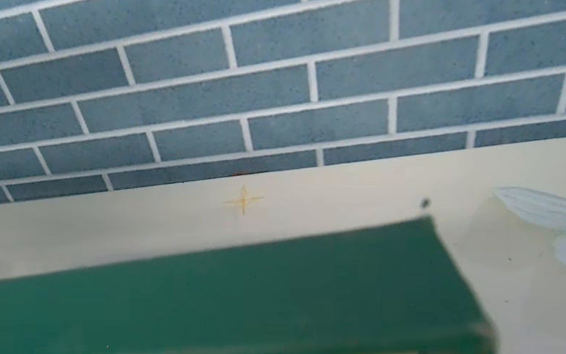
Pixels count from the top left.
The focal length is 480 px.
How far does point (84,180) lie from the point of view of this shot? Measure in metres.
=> 0.49 metres.
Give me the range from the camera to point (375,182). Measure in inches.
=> 17 inches.
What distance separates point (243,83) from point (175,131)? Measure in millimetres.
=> 81 millimetres.
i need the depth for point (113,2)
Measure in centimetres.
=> 38 centimetres.
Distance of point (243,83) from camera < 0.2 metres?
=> No.
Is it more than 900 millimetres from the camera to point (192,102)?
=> No.
